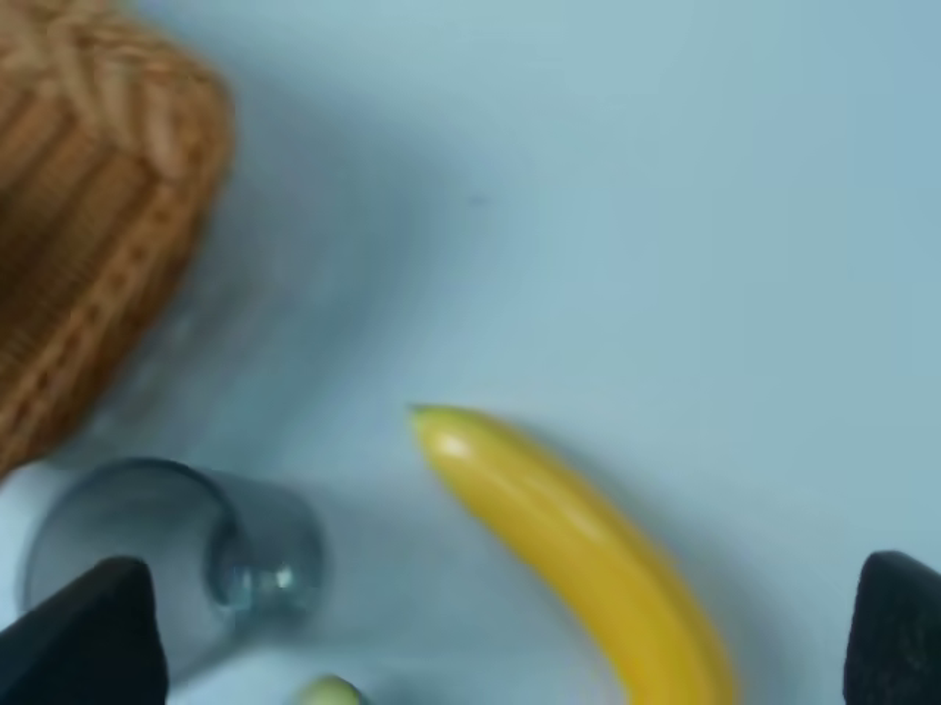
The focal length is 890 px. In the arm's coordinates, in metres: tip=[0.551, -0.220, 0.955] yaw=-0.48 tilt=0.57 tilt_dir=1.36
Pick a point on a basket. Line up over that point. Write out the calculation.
Basket: at (115, 121)
Where the gripper would land: (555, 522)
Gap right in the image ~ -0.171 m
Gap up in the image ~ 0.157 m
Image right, in the arm's axes = (cos(yaw), sin(yaw)) = (cos(-0.48), sin(-0.48)) = (0.887, -0.462)
Image up, in the arm's axes = (-sin(yaw), cos(yaw)) = (0.462, 0.887)
Move = gap right * image right + gap up * image up = -0.171 * (0.887, -0.462) + 0.157 * (0.462, 0.887) = (-0.079, 0.218) m
Goal = tip + move = (0.551, -0.220) + (-0.079, 0.218) = (0.472, -0.002) m
Length of the move = sqrt((-0.079)**2 + 0.218**2) = 0.232 m
Lined up before the move (within 0.02 m)? 0.232 >= 0.02, so no
